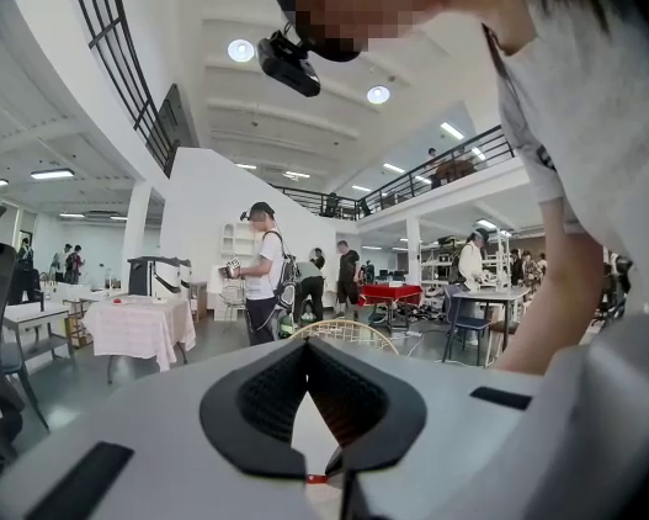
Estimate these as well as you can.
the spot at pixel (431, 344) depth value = 8ft
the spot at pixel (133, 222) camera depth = 6ft
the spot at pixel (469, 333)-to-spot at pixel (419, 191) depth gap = 9ft
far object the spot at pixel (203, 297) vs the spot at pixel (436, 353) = the spot at pixel (203, 297)
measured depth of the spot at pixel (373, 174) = 26ft
